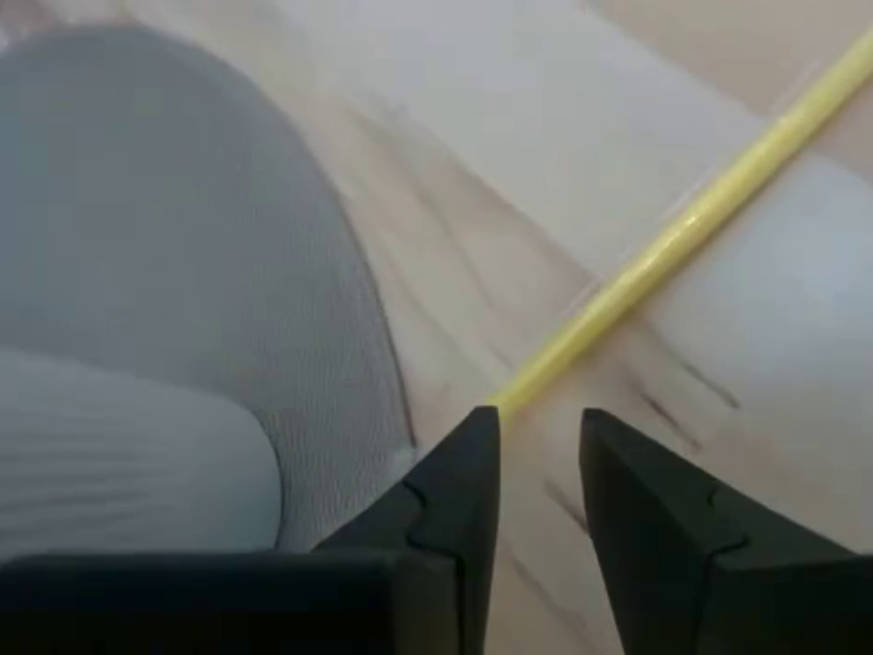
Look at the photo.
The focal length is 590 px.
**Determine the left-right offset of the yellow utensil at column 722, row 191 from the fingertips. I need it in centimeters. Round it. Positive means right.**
3

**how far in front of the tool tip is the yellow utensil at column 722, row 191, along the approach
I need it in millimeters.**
15

